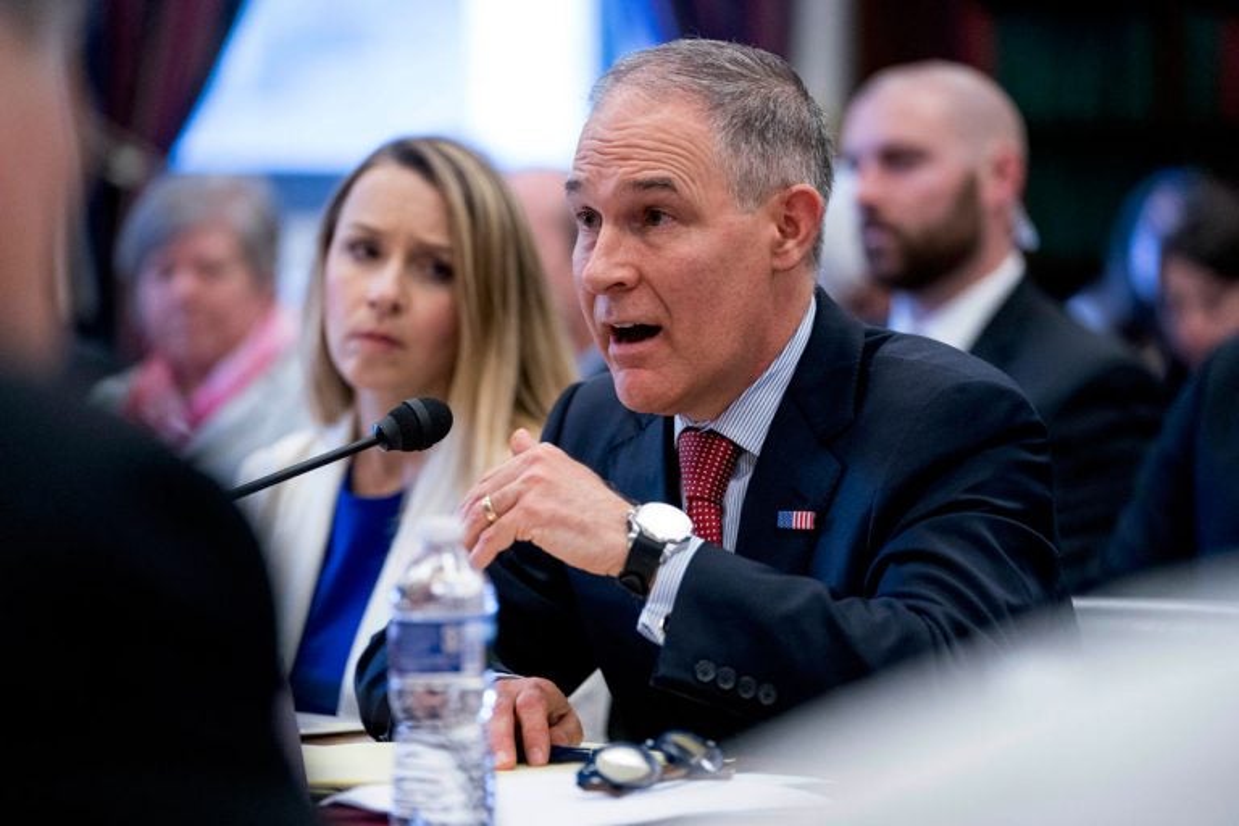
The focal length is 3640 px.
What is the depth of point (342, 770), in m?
3.52
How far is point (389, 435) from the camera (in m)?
4.09
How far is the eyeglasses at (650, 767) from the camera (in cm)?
322.1
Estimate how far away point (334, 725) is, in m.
4.53
